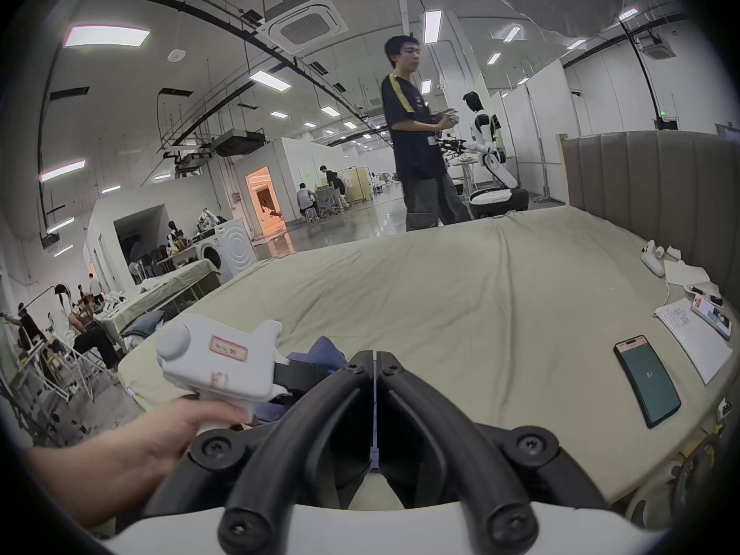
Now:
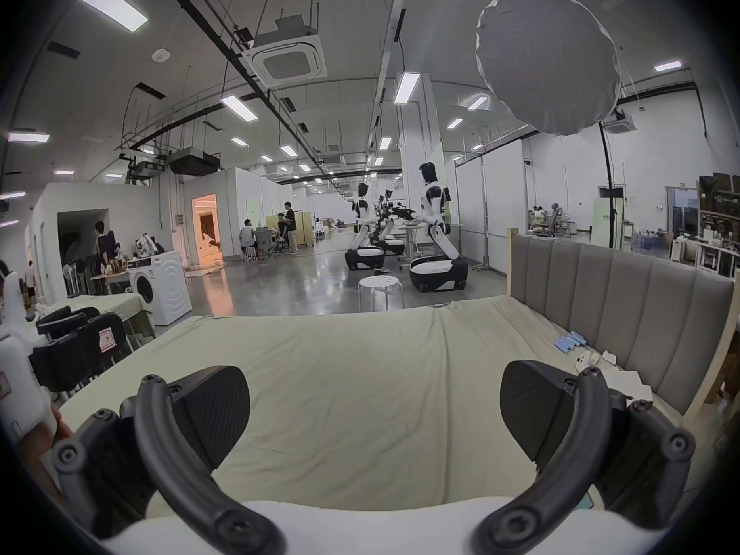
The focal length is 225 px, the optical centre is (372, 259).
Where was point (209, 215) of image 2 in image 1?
[265, 189]
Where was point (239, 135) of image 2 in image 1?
[278, 108]
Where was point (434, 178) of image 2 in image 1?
[480, 107]
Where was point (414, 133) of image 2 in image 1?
[453, 71]
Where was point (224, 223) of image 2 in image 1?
[281, 192]
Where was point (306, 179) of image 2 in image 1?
[354, 137]
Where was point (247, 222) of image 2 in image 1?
[302, 185]
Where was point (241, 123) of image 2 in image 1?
[276, 95]
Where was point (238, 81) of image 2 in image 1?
[262, 57]
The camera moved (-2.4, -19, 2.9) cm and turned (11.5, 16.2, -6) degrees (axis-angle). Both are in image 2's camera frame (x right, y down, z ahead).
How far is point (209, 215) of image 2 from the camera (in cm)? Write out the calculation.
In image 1: (265, 189)
Lens distortion: too large to triangulate
Estimated depth ~ 650.4 cm
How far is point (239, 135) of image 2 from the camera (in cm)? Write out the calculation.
In image 1: (278, 108)
Lens distortion: too large to triangulate
Estimated depth ~ 685.7 cm
